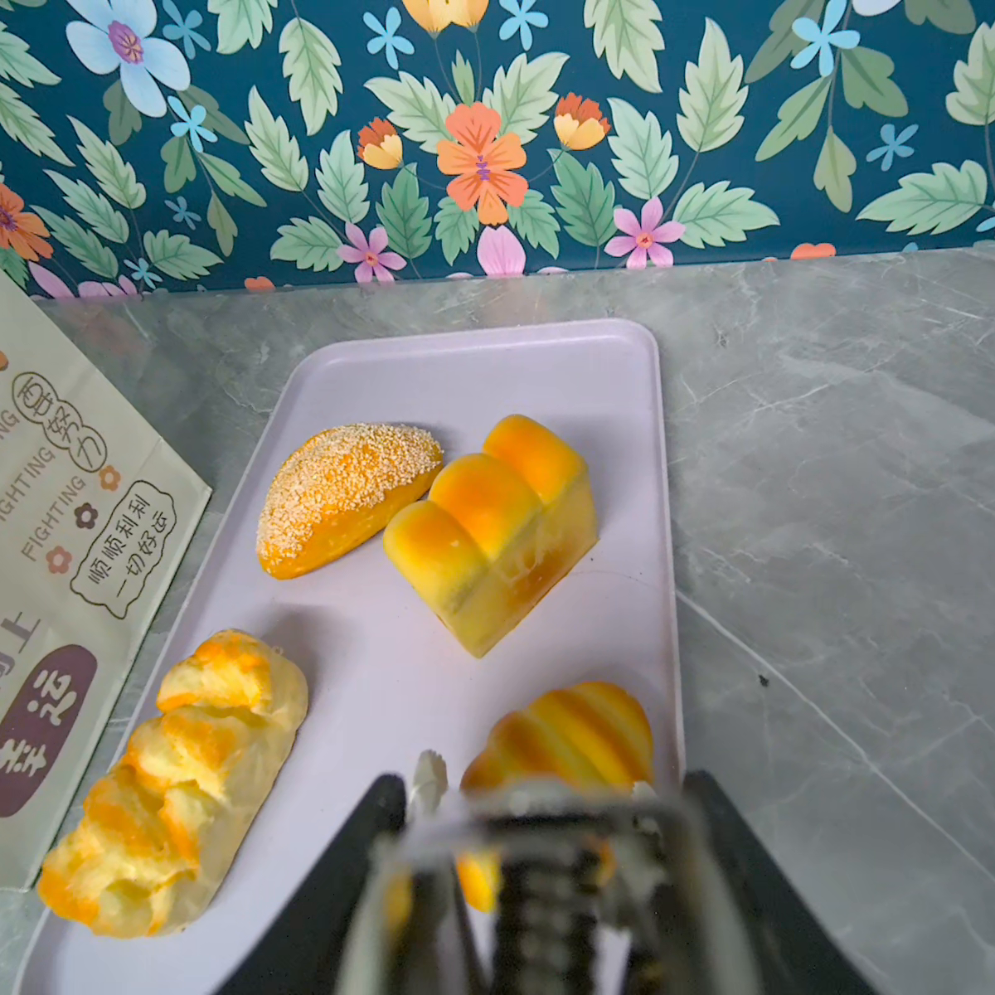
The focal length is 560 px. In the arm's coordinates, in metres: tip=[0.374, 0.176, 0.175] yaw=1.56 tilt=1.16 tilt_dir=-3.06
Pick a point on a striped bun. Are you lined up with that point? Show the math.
Striped bun: pixel (559, 732)
Going straight down, the gripper lands at: (533, 797)
Offset right in the picture ≈ -0.010 m, ignoring height (the point only appears right of the landing spot because of the viewpoint)
Offset up in the picture ≈ 0.042 m
Picture right, in the arm's axes = (cos(yaw), sin(yaw)) = (cos(1.56), sin(1.56)) = (0.011, 1.000)
Picture up, in the arm's axes = (-sin(yaw), cos(yaw)) = (-1.000, 0.011)
Move = offset right × picture right + offset up × picture up = -0.010 × (0.011, 1.000) + 0.042 × (-1.000, 0.011) = (-0.042, -0.010) m
Goal = tip + move = (0.374, 0.176) + (-0.042, -0.010) = (0.332, 0.166) m
Distance to move = √((-0.042)² + (-0.010)²) = 0.043 m
Lined up (within 0.02 m)? 0.043 ≥ 0.02, so no
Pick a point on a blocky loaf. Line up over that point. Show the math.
Blocky loaf: pixel (491, 525)
Going straight down, the gripper lands at: (533, 797)
Offset right in the picture ≈ -0.034 m
Offset up in the picture ≈ 0.117 m
Picture right, in the arm's axes = (cos(yaw), sin(yaw)) = (cos(1.56), sin(1.56)) = (0.011, 1.000)
Picture up, in the arm's axes = (-sin(yaw), cos(yaw)) = (-1.000, 0.011)
Move = offset right × picture right + offset up × picture up = -0.034 × (0.011, 1.000) + 0.117 × (-1.000, 0.011) = (-0.117, -0.033) m
Goal = tip + move = (0.374, 0.176) + (-0.117, -0.033) = (0.257, 0.143) m
Distance to move = √((-0.117)² + (-0.033)²) = 0.122 m
Already lined up (within 0.02 m)? 0.122 ≥ 0.02, so no
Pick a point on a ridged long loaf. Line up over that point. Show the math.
Ridged long loaf: pixel (176, 793)
Going straight down, the gripper lands at: (533, 797)
Offset right in the picture ≈ -0.166 m
Offset up in the picture ≈ 0.030 m
Picture right, in the arm's axes = (cos(yaw), sin(yaw)) = (cos(1.56), sin(1.56)) = (0.011, 1.000)
Picture up, in the arm's axes = (-sin(yaw), cos(yaw)) = (-1.000, 0.011)
Move = offset right × picture right + offset up × picture up = -0.166 × (0.011, 1.000) + 0.030 × (-1.000, 0.011) = (-0.032, -0.166) m
Goal = tip + move = (0.374, 0.176) + (-0.032, -0.166) = (0.342, 0.010) m
Distance to move = √((-0.032)² + (-0.166)²) = 0.169 m
Already lined up (within 0.02 m)? 0.169 ≥ 0.02, so no
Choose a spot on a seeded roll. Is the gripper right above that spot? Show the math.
Seeded roll: pixel (343, 496)
Going straight down, the gripper lands at: (533, 797)
Offset right in the picture ≈ -0.123 m
Offset up in the picture ≈ 0.161 m
Picture right, in the arm's axes = (cos(yaw), sin(yaw)) = (cos(1.56), sin(1.56)) = (0.011, 1.000)
Picture up, in the arm's axes = (-sin(yaw), cos(yaw)) = (-1.000, 0.011)
Move = offset right × picture right + offset up × picture up = -0.123 × (0.011, 1.000) + 0.161 × (-1.000, 0.011) = (-0.162, -0.121) m
Goal = tip + move = (0.374, 0.176) + (-0.162, -0.121) = (0.212, 0.055) m
Distance to move = √((-0.162)² + (-0.121)²) = 0.202 m
Lined up (within 0.02 m)? 0.202 ≥ 0.02, so no
